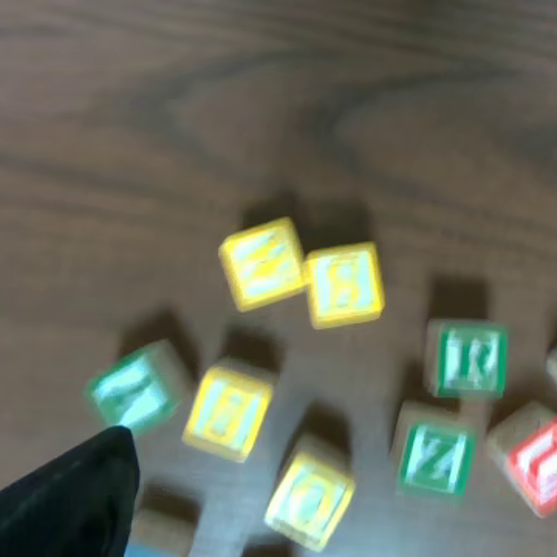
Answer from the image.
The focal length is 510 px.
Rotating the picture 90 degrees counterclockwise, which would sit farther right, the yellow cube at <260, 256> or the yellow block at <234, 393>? The yellow block
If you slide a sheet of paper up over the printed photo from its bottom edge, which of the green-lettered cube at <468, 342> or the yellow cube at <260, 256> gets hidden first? The green-lettered cube
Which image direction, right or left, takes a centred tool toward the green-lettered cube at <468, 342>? Right
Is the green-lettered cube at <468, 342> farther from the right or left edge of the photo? Left
